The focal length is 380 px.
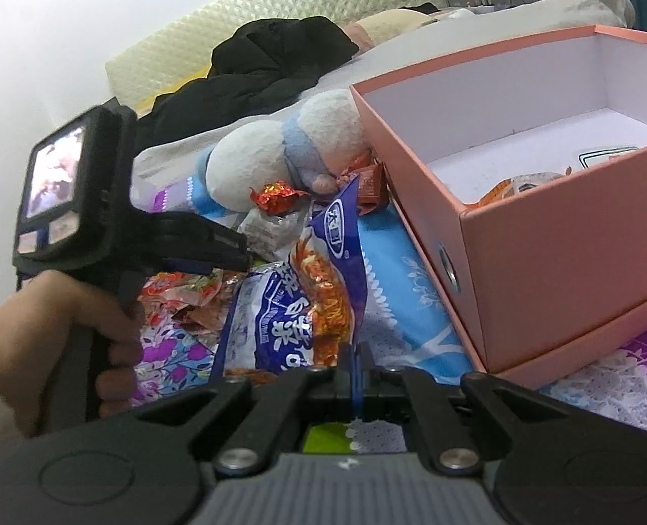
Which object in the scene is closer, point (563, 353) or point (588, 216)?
point (588, 216)

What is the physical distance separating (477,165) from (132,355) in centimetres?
36.3

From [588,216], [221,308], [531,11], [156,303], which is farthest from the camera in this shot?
[531,11]

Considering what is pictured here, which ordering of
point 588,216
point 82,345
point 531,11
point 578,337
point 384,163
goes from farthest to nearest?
point 531,11, point 384,163, point 82,345, point 578,337, point 588,216

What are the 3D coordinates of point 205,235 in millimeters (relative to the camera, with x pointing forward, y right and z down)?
(236, -77, -17)

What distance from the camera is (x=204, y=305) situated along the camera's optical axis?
351mm

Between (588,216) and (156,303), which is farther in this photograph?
(156,303)

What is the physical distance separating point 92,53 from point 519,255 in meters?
2.256

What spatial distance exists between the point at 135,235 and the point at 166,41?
73.17 inches

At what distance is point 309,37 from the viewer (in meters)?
0.799

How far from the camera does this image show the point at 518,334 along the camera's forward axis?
0.142 meters

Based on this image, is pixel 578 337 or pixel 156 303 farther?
pixel 156 303

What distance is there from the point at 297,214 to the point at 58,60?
2153 mm

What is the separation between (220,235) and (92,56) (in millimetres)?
2088

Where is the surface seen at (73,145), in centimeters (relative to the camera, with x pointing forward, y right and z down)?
(17.6, -14.6, -6.7)

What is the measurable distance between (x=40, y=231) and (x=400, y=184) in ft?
0.743

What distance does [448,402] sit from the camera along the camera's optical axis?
0.249 feet

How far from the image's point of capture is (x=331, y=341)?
0.158 m

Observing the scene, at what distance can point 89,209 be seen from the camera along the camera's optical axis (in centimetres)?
17.2

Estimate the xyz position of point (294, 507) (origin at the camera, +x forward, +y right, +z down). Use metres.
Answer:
(0.045, -0.005, 0.035)

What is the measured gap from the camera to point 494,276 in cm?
12.4

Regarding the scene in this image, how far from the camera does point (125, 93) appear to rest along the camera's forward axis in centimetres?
164.0

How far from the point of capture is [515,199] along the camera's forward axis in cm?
10.6
